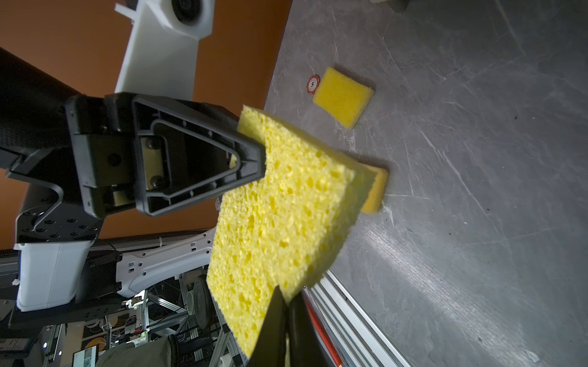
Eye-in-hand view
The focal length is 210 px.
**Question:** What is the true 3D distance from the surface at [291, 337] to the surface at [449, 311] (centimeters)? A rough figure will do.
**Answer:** 30

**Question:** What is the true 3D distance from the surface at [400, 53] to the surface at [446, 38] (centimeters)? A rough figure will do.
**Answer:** 6

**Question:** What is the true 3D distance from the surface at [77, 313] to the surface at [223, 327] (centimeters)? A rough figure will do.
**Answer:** 55

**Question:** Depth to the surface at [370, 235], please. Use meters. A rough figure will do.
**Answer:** 0.35

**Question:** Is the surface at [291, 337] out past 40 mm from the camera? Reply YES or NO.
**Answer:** YES

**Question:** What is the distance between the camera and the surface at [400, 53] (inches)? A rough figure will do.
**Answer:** 13

